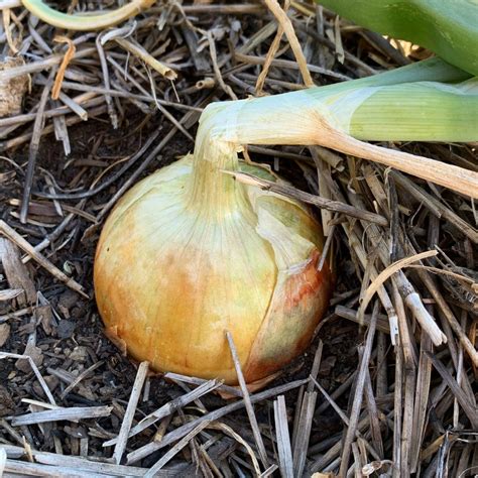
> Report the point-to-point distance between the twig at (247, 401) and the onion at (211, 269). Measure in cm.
Looks like 5.2 cm.
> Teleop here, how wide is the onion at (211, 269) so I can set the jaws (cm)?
I'd say 9.0 cm.
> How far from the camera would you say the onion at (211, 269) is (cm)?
Maybe 41.9 cm.
